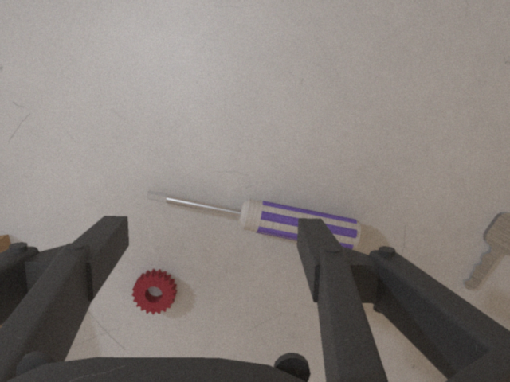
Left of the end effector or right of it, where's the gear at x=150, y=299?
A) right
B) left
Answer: B
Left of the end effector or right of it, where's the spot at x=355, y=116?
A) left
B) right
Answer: B
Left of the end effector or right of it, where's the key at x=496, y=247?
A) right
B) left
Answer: A
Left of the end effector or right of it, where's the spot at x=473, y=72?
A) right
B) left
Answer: A
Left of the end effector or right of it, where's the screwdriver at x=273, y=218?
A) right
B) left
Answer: A
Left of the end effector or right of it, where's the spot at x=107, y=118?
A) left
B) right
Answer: A
